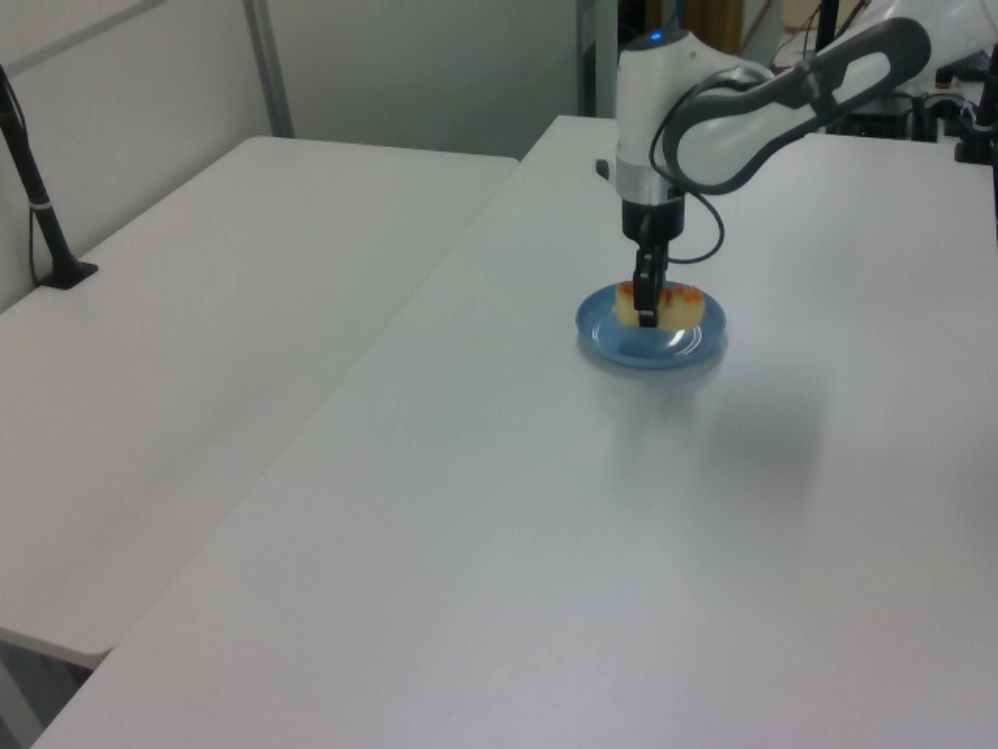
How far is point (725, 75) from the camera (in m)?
1.009
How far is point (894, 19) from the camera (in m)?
0.858
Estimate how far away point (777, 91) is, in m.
0.906
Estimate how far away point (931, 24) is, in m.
0.857
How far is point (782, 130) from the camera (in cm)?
92.0
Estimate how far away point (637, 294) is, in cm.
115.6
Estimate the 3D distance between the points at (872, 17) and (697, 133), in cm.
18.4
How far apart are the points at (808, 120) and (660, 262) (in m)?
0.294
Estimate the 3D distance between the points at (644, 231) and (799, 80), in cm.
28.0
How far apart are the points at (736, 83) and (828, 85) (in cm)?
12.0
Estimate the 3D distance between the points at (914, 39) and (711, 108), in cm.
18.7
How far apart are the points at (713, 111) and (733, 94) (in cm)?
4.4
